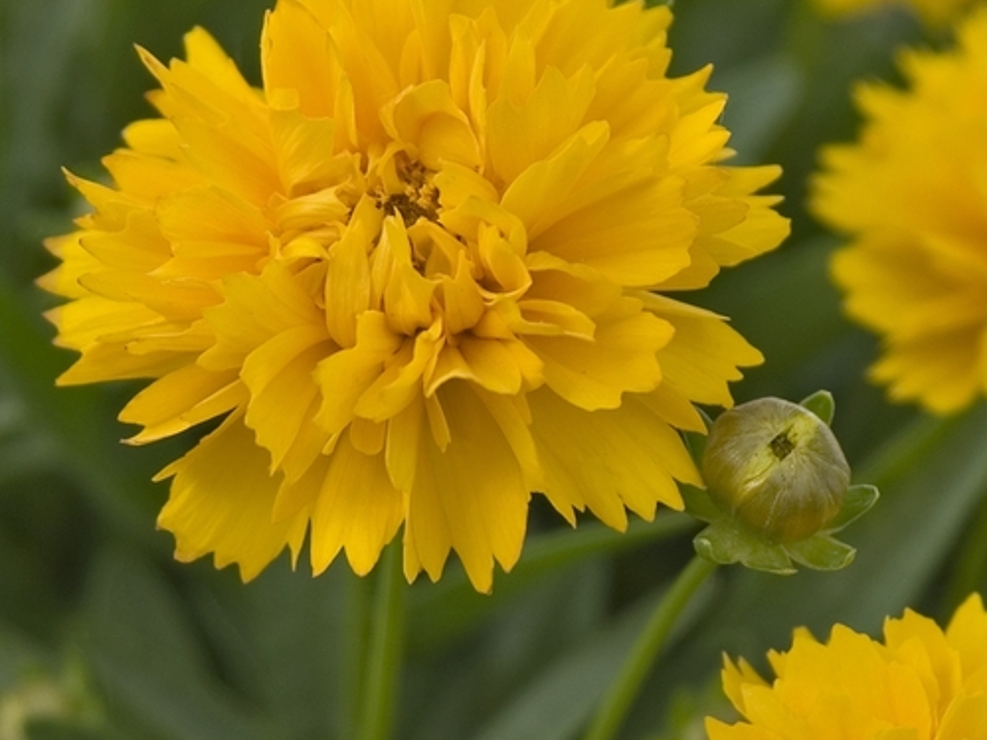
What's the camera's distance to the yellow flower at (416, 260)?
roughly 265mm
